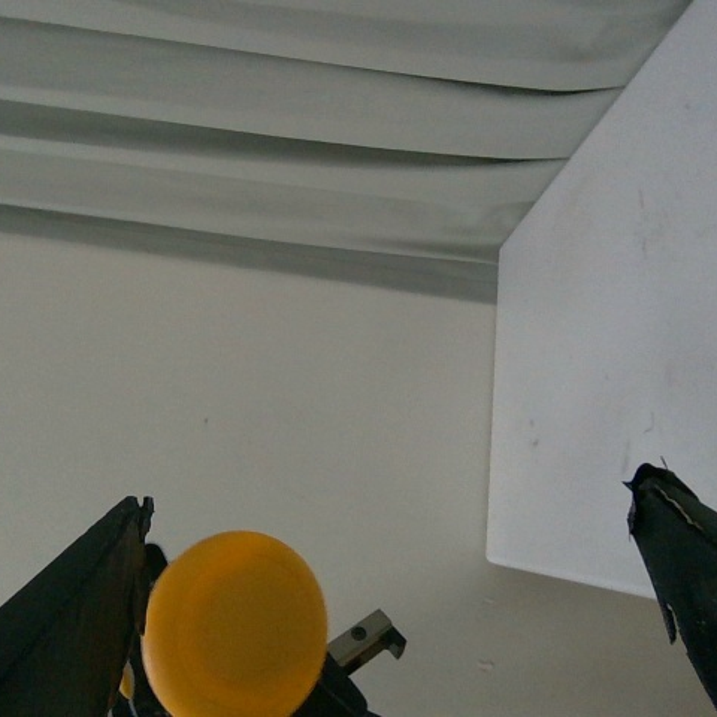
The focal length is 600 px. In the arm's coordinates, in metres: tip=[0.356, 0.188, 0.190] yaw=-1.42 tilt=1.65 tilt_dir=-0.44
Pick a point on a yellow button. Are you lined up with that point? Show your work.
Yellow button: pixel (236, 620)
Spot straight below the gripper: right of the picture
Error right in the picture ~ -0.027 m
Error up in the picture ~ 0.013 m
Picture right, in the arm's axes = (cos(yaw), sin(yaw)) = (cos(-1.42), sin(-1.42)) = (0.150, -0.989)
Picture up, in the arm's axes = (-sin(yaw), cos(yaw)) = (0.989, 0.150)
Move = error right * picture right + error up * picture up = -0.027 * (0.150, -0.989) + 0.013 * (0.989, 0.150) = (0.009, 0.029) m
Target = tip + move = (0.356, 0.188) + (0.009, 0.029) = (0.365, 0.217) m
Length of the move = sqrt(0.009**2 + 0.029**2) = 0.030 m
Lined up (within 0.02 m)? 0.030 >= 0.02, so no
